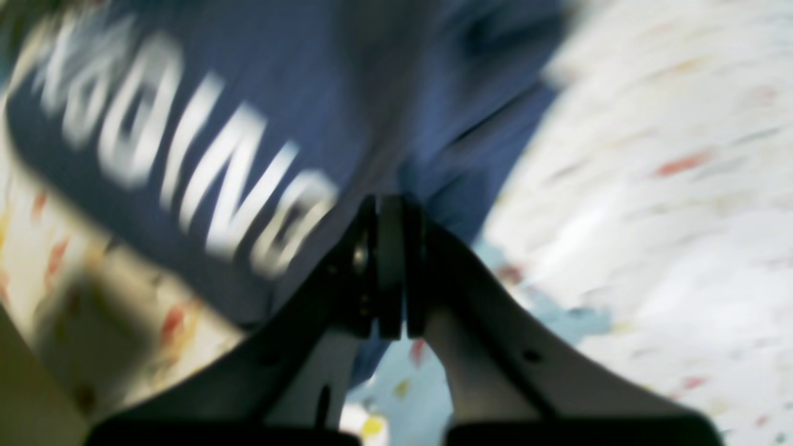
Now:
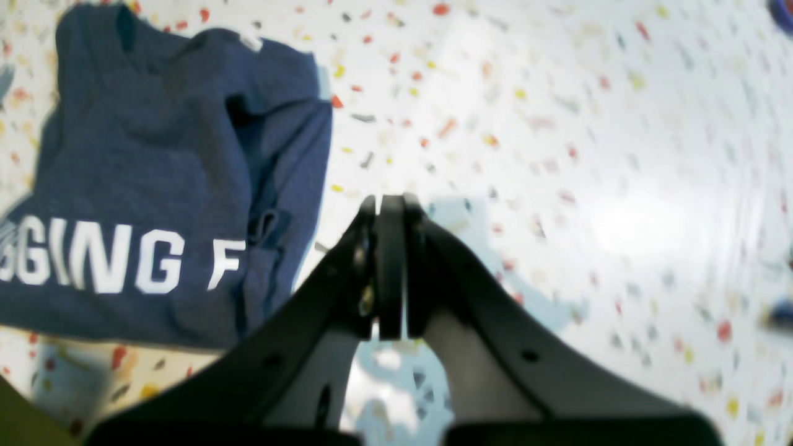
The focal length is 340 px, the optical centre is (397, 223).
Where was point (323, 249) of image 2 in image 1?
hidden
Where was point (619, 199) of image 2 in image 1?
out of view
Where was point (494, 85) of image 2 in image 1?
[773, 149]
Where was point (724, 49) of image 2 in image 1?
out of view
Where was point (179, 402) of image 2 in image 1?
on the gripper
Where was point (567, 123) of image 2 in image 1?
out of view
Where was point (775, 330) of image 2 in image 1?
out of view
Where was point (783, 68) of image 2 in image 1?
out of view
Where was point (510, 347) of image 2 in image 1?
on the gripper
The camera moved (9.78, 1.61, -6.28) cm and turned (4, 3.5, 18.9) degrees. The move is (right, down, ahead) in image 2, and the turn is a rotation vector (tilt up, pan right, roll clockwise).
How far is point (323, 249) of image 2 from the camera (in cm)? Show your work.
In image 1: hidden, so can't triangulate
Depth by eye ≈ 23.8 cm
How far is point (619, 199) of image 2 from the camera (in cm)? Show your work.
In image 1: out of view, so can't triangulate
Depth by eye ≈ 24.7 cm
